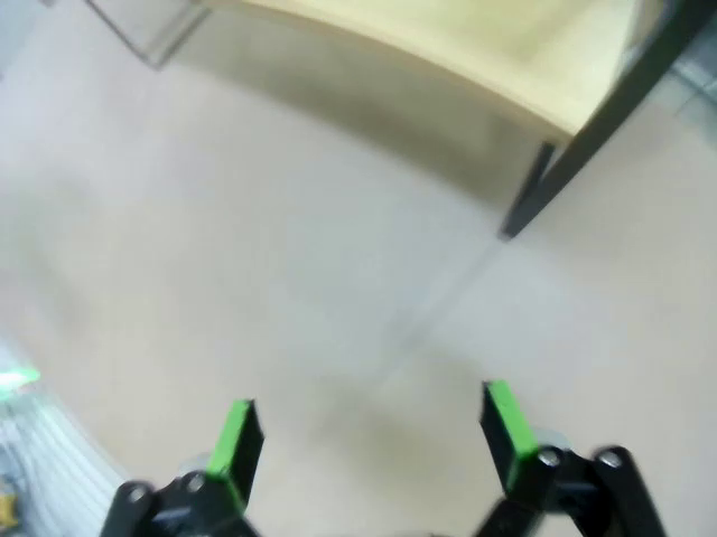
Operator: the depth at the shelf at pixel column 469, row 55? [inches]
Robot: 5.8 in.
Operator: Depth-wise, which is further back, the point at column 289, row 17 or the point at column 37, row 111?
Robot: The point at column 37, row 111.
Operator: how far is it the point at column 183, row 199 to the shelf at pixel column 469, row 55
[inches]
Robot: 11.2 in.
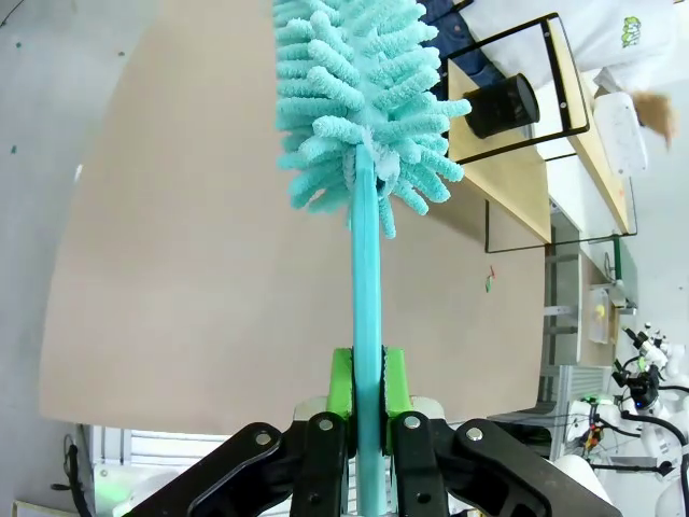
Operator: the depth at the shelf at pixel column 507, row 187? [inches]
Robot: 25.0 in.
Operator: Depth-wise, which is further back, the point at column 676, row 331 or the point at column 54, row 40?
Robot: The point at column 676, row 331.
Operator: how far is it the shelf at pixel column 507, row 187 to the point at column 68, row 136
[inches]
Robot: 46.8 in.
